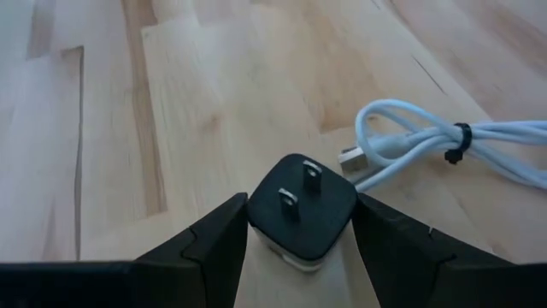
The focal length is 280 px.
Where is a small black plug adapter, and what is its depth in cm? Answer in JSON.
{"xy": [301, 210], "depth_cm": 9.2}
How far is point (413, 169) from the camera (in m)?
0.14
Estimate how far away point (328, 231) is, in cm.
8.9
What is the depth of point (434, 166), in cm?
13.9
